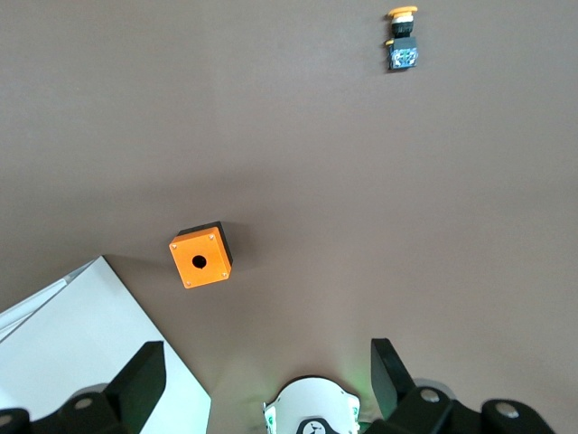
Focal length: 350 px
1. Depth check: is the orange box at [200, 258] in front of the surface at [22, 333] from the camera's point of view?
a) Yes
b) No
b
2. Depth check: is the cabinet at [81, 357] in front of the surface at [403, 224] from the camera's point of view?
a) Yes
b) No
a
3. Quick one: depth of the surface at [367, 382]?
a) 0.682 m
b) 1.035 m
a
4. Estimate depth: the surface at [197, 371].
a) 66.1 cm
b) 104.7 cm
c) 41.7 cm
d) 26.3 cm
a
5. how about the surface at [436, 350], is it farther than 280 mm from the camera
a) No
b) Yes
b
